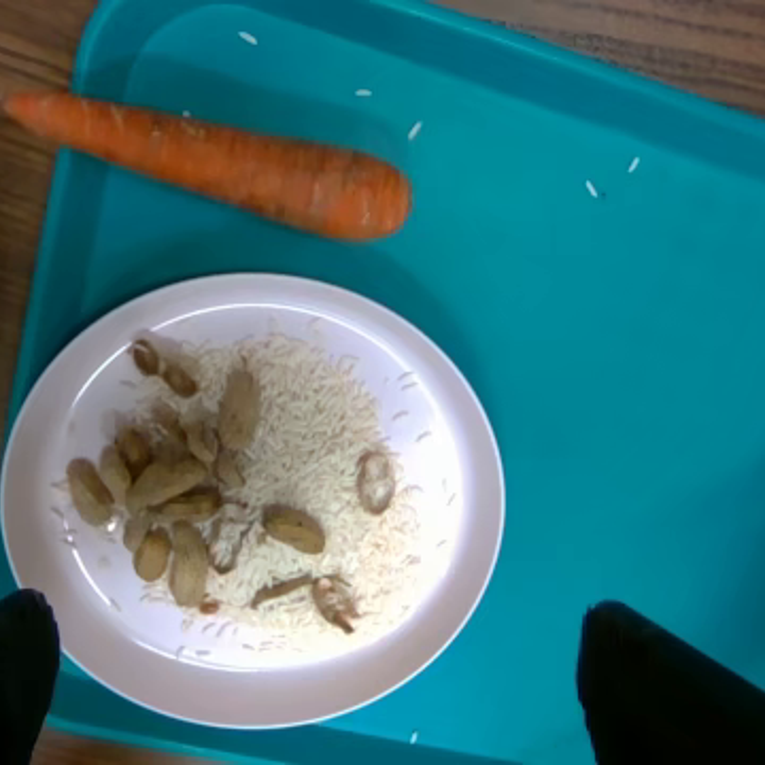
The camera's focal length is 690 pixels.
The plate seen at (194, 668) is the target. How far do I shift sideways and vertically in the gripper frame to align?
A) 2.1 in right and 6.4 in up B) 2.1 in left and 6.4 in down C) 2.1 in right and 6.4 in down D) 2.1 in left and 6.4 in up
B
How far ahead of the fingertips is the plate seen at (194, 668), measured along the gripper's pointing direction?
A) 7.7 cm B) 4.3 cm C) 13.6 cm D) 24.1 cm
C
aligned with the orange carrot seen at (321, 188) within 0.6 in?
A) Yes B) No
B
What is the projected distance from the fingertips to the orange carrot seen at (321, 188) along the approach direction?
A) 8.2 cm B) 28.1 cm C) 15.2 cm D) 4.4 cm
C
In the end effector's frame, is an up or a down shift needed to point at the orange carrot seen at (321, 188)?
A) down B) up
B
